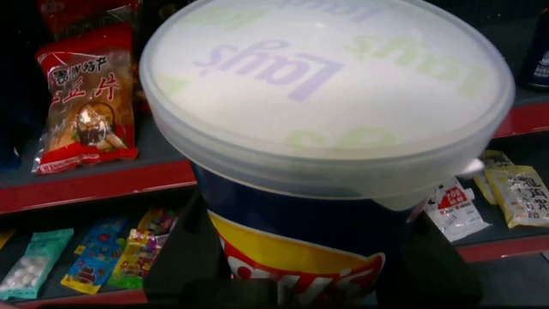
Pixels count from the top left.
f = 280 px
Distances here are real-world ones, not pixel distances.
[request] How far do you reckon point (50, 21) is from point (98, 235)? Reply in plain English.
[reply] Straight line: 59.6 cm.
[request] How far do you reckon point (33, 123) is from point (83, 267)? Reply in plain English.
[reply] Straight line: 42.4 cm.
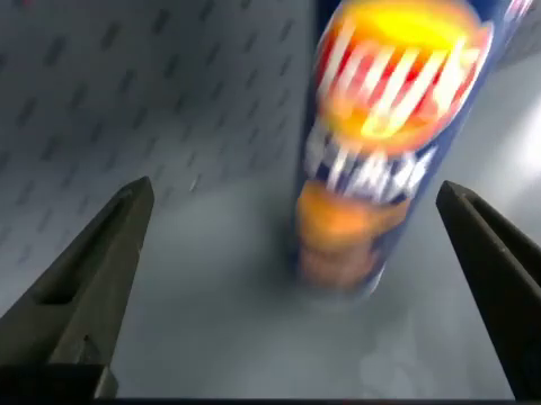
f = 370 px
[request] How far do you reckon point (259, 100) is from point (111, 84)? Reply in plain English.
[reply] Straight line: 10.5 cm.
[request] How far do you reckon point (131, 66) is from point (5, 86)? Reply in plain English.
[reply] Straight line: 6.3 cm.
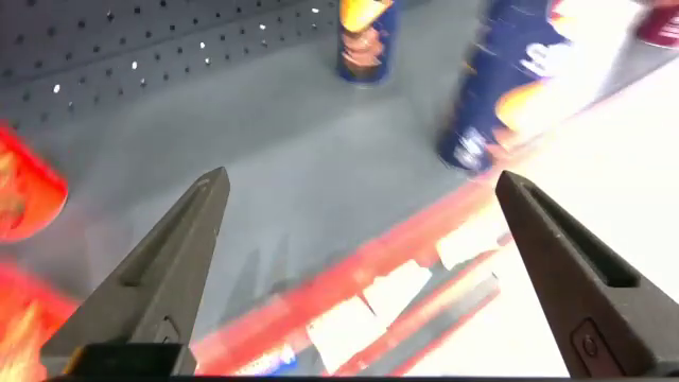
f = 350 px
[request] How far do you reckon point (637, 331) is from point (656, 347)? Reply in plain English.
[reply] Straight line: 0.3 cm.
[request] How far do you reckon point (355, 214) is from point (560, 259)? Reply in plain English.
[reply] Straight line: 20.7 cm.
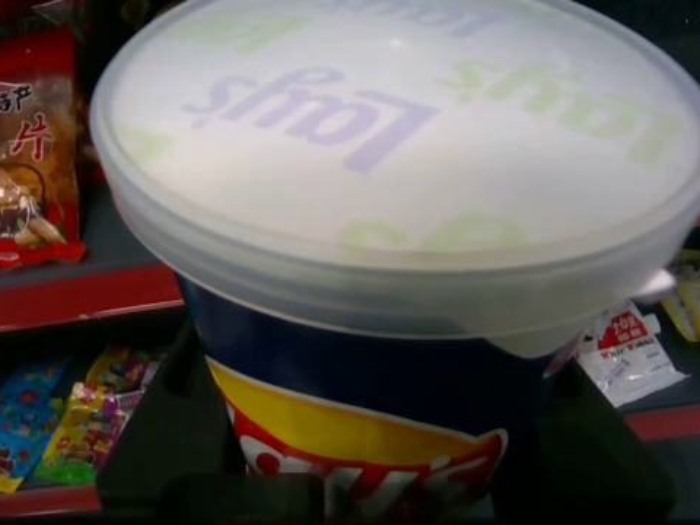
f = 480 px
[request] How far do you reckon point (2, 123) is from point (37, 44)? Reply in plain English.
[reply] Straight line: 10.3 cm.
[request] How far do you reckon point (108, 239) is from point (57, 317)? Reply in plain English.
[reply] Straight line: 8.4 cm.
